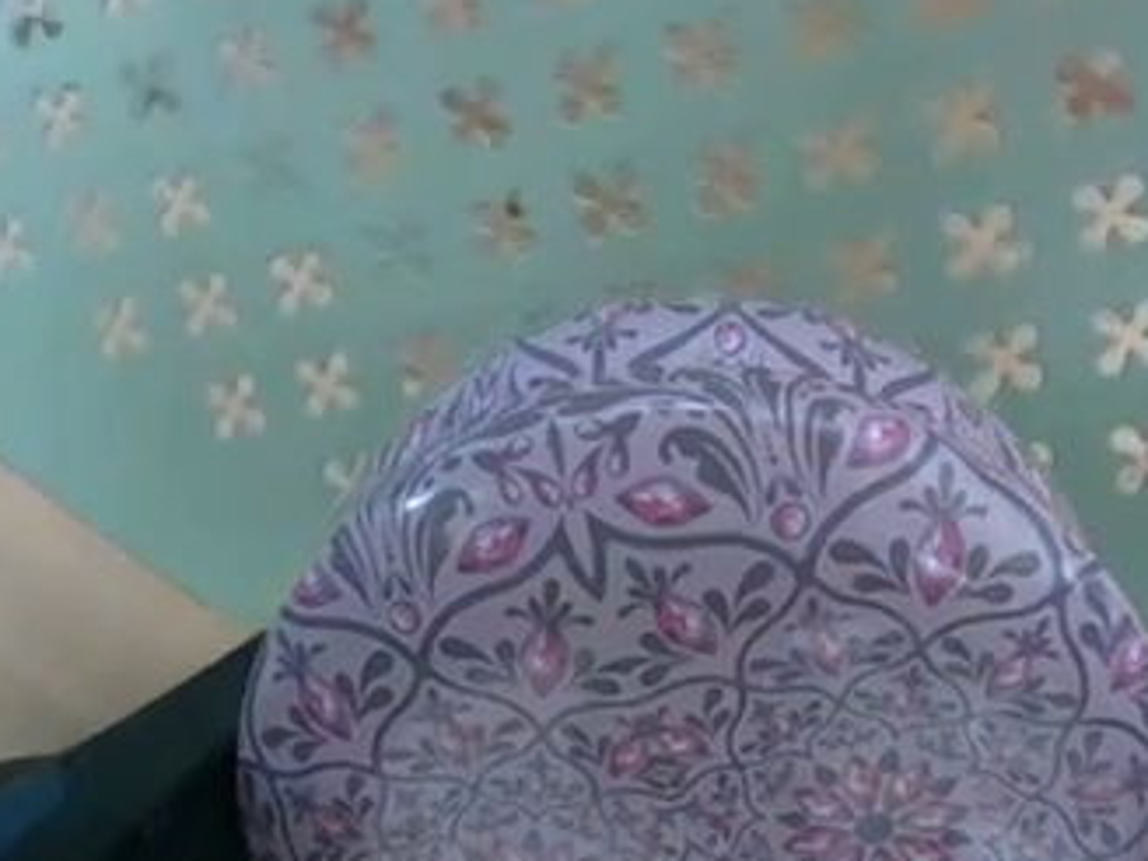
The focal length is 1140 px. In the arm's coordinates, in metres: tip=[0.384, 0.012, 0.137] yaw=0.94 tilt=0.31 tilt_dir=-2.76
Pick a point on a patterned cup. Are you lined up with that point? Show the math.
Patterned cup: pixel (715, 789)
Spot straight below the gripper: (704, 670)
Gap right in the picture ~ 0.006 m
Gap up in the picture ~ 0.005 m (measured in the arm's xy plane; from this camera angle, the point appears below the landing spot)
Picture right, in the arm's axes = (cos(yaw), sin(yaw)) = (cos(0.94), sin(0.94)) = (0.590, 0.808)
Picture up, in the arm's axes = (-sin(yaw), cos(yaw)) = (-0.808, 0.590)
Move = gap right * picture right + gap up * picture up = 0.006 * (0.590, 0.808) + 0.005 * (-0.808, 0.590) = (-0.001, 0.008) m
New position = tip + move = (0.384, 0.012) + (-0.001, 0.008) = (0.383, 0.020) m
Distance to move = sqrt((-0.001)**2 + 0.008**2) = 0.008 m
Lined up (within 0.02 m)? 0.008 < 0.02, so yes
